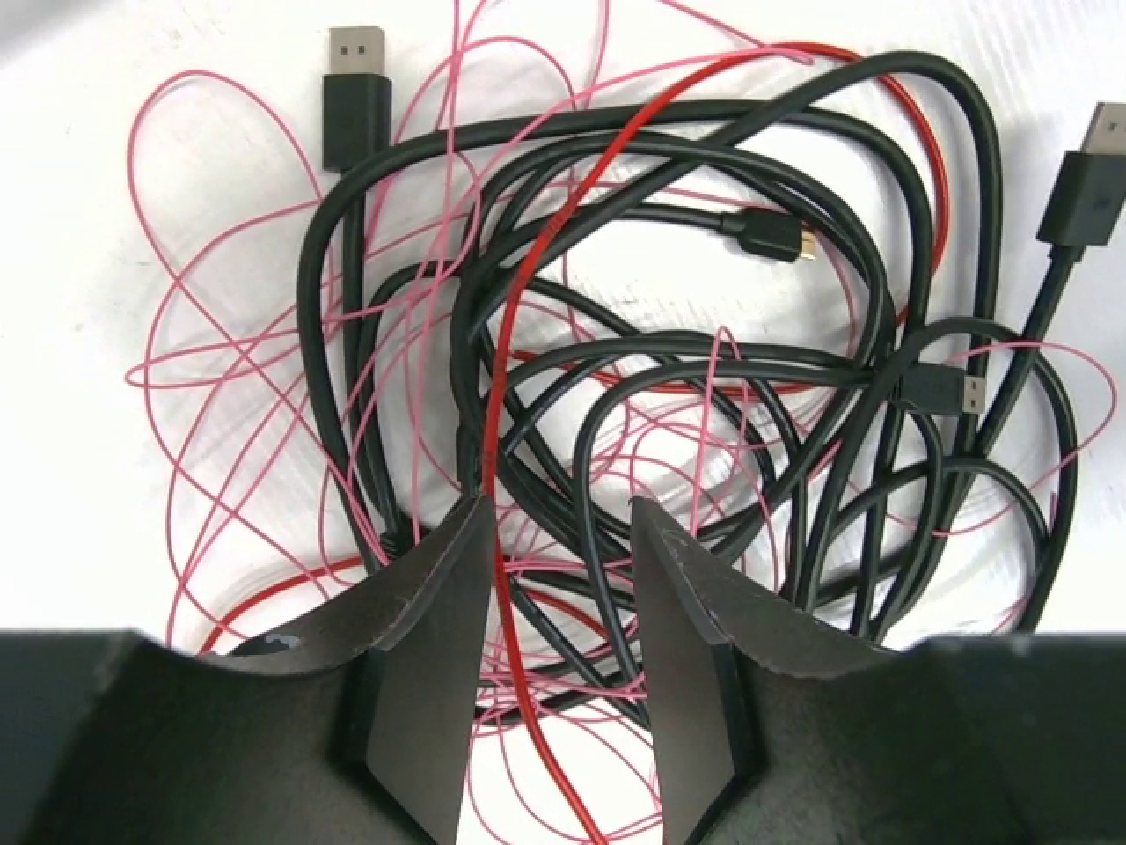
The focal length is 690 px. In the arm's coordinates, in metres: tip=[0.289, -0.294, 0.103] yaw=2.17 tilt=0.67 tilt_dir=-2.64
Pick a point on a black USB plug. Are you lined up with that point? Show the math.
Black USB plug: at (358, 88)
Spot straight below the gripper: (543, 433)
Gap right in the picture ≈ -0.053 m
Gap up in the picture ≈ 0.104 m
Picture right, in the arm's axes = (cos(yaw), sin(yaw)) = (cos(2.17), sin(2.17)) = (-0.564, 0.826)
Picture up, in the arm's axes = (-sin(yaw), cos(yaw)) = (-0.826, -0.564)
Move = gap right * picture right + gap up * picture up = -0.053 * (-0.564, 0.826) + 0.104 * (-0.826, -0.564) = (-0.056, -0.102) m
Goal = tip + move = (0.289, -0.294) + (-0.056, -0.102) = (0.233, -0.396) m
Distance to move = sqrt((-0.056)^2 + (-0.102)^2) = 0.116 m
Lined up (within 0.02 m)? 0.116 >= 0.02, so no
